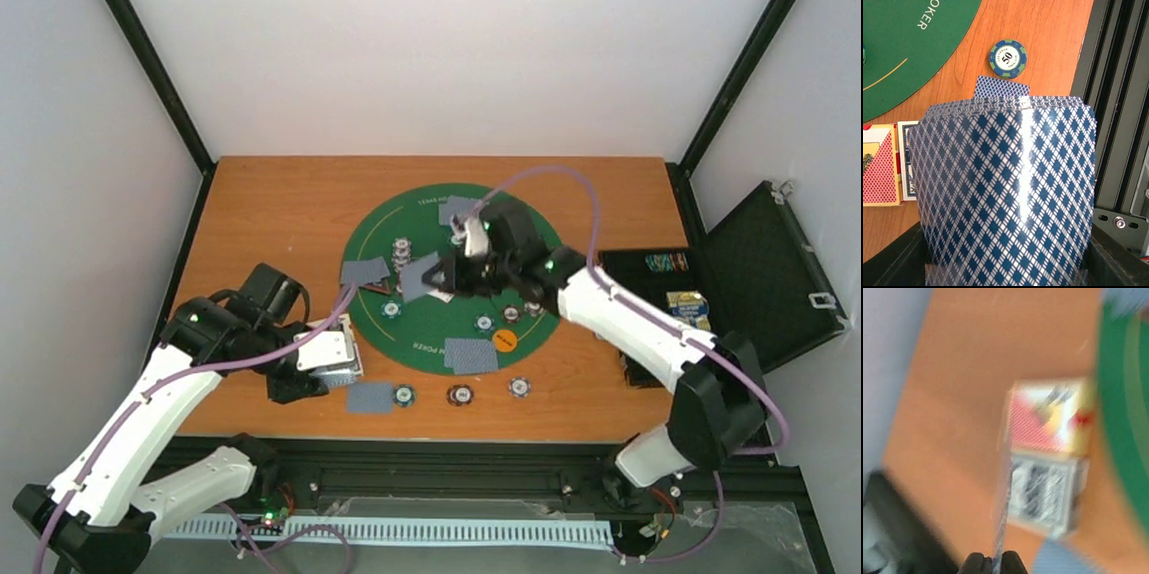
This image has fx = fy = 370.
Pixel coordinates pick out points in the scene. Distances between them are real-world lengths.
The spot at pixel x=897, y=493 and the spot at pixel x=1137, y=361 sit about 42.2 centimeters from each other.
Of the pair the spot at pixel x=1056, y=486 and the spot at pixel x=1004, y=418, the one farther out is the spot at pixel x=1004, y=418.
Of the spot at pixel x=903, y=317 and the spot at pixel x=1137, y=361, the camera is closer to the spot at pixel x=1137, y=361.
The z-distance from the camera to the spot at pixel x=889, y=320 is 60.3 centimeters.
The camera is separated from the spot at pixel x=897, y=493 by 57.6 centimeters.
